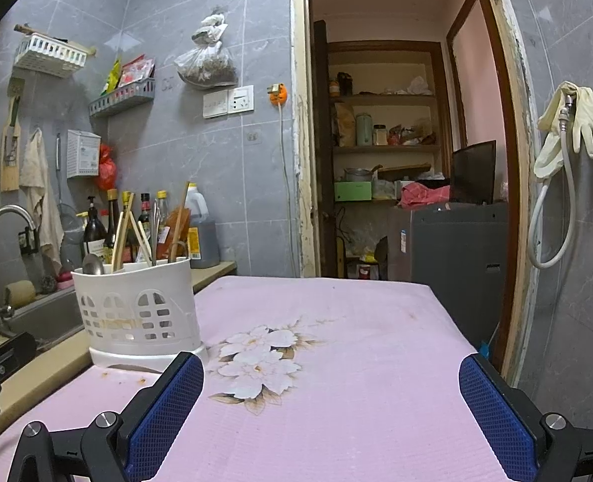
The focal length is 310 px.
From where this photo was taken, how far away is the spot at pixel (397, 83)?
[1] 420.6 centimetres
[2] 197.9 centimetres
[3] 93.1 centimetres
2
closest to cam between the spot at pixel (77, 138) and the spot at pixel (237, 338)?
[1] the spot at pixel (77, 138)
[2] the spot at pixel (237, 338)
2
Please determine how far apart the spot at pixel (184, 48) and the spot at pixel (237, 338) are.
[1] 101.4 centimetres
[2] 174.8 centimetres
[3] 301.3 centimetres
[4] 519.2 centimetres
1
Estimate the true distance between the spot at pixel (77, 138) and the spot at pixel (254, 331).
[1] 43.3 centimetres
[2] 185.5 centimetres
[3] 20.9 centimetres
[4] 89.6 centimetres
4
